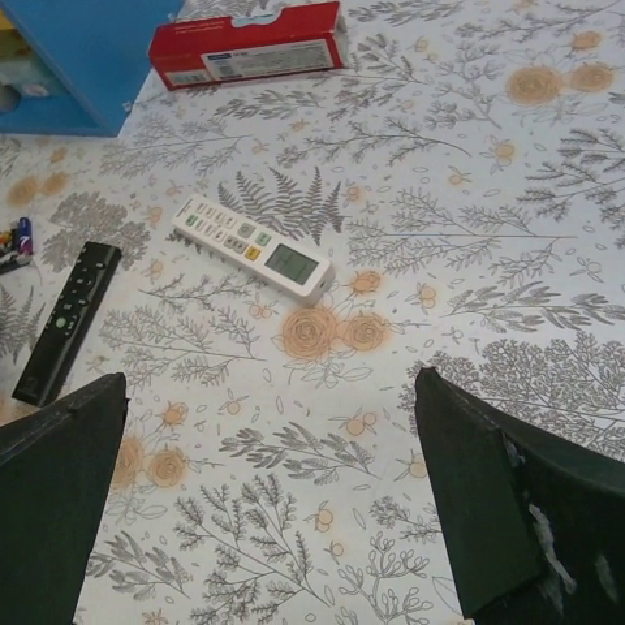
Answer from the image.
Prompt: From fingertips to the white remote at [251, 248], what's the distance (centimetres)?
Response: ~25.6cm

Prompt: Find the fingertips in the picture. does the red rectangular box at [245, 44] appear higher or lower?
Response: higher

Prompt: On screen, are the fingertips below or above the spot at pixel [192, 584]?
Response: above

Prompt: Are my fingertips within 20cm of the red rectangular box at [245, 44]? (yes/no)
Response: no

